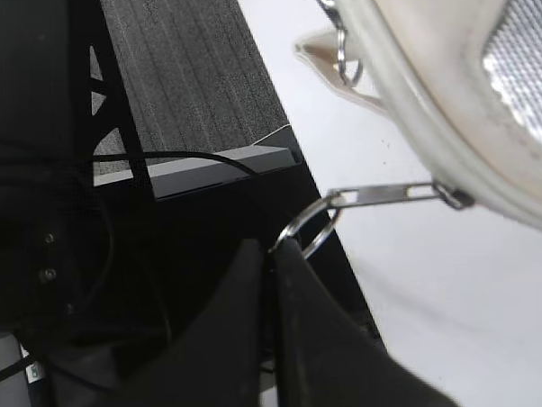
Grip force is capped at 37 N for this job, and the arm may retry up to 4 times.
Query: Give me the range from the camera to the point at (238, 292). No need to be exact.
Result: 9 cm
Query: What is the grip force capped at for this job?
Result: The grip force is capped at 37 N.
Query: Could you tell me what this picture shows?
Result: A close-up view shows dark gripper parts next to a shiny metal pull attached to a pale beige item on a white surface, with black cables and a grey textured floor-like area to the left.
Query: Quick one: depth of the point at (218, 318)? No need to be exact.
Result: 8 cm
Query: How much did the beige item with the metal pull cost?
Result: The photo can't tell us what it cost.
Query: Could you estimate how far the bag at pixel (425, 58) is from the camera? No need to be exact.
Result: 10 cm
Query: Camera-to-point at (63, 326) range? No need to be exact.
Result: 31 cm
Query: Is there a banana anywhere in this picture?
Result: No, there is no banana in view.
